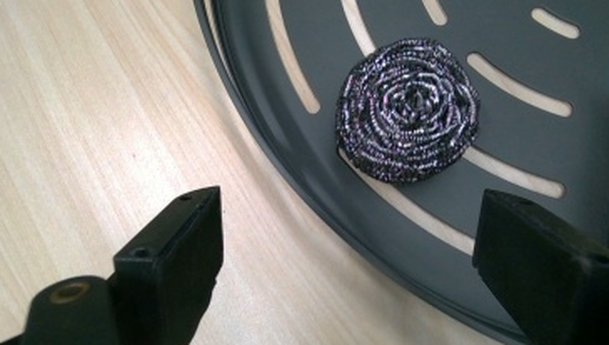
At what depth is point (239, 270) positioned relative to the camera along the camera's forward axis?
180 millimetres

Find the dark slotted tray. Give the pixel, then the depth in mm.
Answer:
(561, 74), 176 mm

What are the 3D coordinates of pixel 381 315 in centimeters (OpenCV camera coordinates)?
(3.7, 6.8, 17.0)

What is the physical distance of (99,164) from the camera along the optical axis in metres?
0.197

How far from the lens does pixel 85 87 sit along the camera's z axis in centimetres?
20.4

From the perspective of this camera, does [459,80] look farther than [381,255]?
No

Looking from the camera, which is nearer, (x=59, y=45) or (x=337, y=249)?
(x=337, y=249)

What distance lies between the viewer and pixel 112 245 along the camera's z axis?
189 mm

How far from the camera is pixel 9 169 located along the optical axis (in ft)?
0.661

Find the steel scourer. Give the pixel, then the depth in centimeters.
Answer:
[409, 109], 14.2 centimeters

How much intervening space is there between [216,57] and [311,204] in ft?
0.293

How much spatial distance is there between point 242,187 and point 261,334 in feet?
0.239

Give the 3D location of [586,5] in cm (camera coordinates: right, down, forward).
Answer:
(14.2, -8.4, 18.0)

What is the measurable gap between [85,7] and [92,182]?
102 millimetres

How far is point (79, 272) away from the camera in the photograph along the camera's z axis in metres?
0.189

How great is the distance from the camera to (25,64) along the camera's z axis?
0.210m

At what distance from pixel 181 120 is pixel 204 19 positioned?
0.180 ft

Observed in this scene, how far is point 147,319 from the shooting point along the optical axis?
0.066 metres

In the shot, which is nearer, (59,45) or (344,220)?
(344,220)
